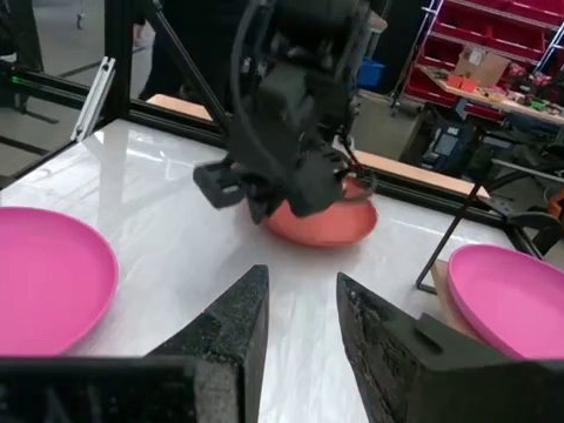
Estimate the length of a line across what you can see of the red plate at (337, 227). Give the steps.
Physical size ≈ 14.7 cm
Opposite edges: (267, 225), (375, 223)
Size in the image = √((375 − 267)² + (225 − 223)²) = 108 px
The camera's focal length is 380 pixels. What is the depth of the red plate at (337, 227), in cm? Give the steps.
Distance from the camera = focal length × physical size ÷ size in the image = 380 × 14.7 ÷ 108 = 51.7 cm
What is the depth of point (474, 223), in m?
0.65
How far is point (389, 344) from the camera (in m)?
0.07
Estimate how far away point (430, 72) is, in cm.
285.4
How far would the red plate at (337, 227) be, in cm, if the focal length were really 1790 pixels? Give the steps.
Distance from the camera = focal length × physical size ÷ size in the image = 1790 × 14.7 ÷ 108 = 243.6 cm
